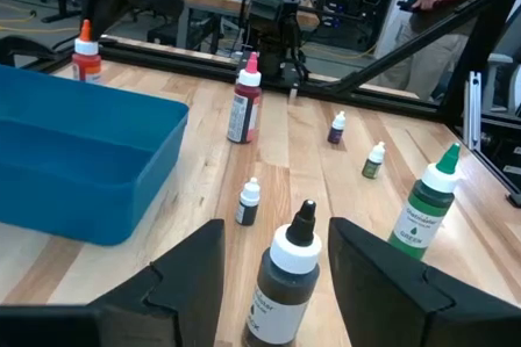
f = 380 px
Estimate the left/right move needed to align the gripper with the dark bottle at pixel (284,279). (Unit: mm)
Looks like 11 mm right.

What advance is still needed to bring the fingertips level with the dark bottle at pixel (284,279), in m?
Around 0.082 m to go.

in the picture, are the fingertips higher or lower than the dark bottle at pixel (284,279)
In the picture, the fingertips appear higher than the dark bottle at pixel (284,279).

